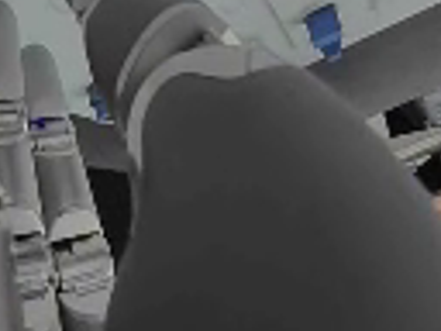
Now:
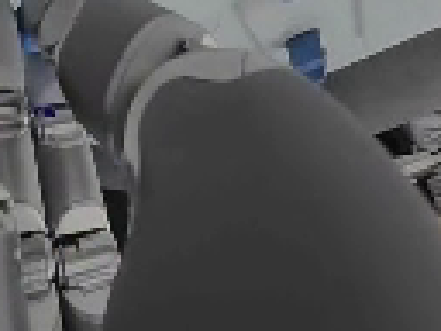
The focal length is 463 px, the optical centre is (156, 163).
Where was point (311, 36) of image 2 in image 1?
[328, 11]
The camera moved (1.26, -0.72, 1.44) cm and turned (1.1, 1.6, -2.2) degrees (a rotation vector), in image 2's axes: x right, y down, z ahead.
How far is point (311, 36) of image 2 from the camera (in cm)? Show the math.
Match in image 1: (328, 11)
Lens distortion: too large to triangulate
Depth ≈ 27.0 cm
